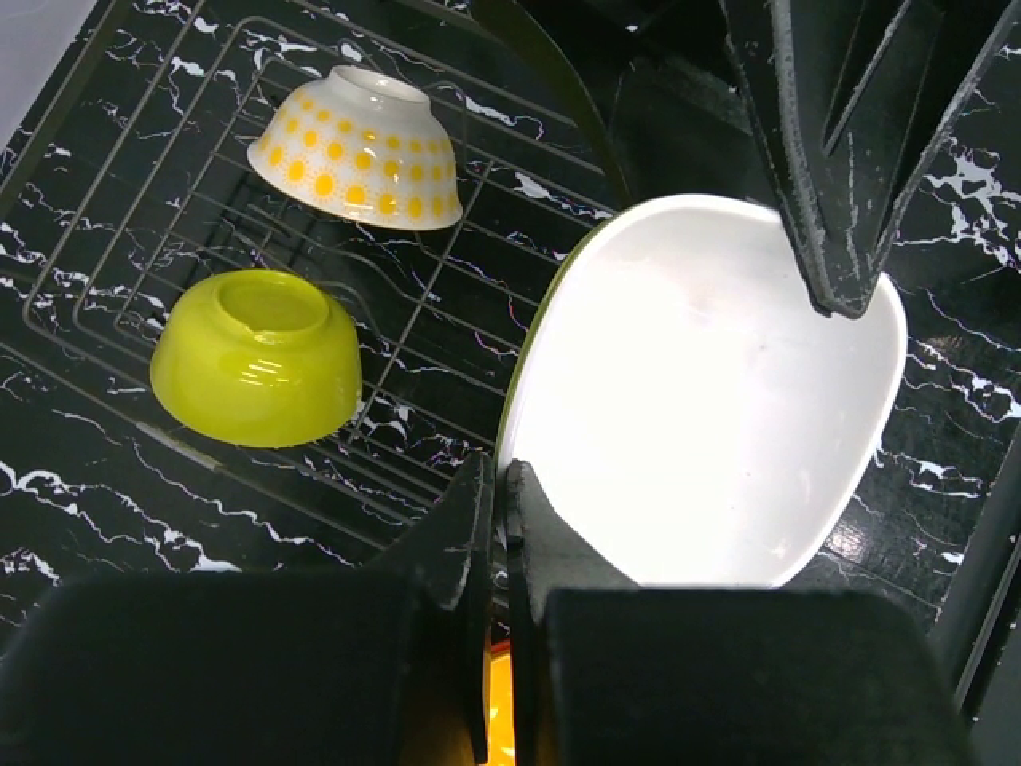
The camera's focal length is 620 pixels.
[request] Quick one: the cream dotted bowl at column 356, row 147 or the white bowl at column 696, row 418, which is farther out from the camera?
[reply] The cream dotted bowl.
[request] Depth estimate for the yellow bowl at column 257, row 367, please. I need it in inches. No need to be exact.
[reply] ~12 in.
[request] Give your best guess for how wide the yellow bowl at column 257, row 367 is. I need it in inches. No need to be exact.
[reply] ~4 in.
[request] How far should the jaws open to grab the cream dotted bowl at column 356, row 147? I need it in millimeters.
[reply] ~97 mm.
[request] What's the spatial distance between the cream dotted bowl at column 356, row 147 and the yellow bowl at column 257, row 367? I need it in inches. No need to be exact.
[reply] ~5 in.
